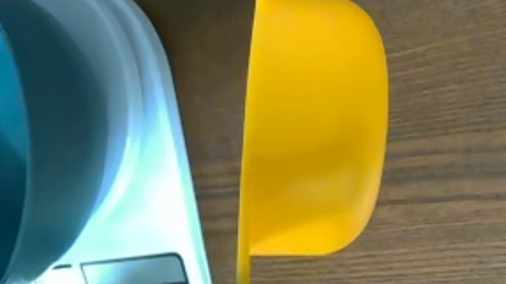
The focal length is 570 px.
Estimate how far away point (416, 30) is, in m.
0.25
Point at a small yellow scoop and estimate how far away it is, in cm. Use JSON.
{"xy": [314, 152], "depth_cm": 11.0}
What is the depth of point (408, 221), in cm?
25.3
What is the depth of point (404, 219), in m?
0.25
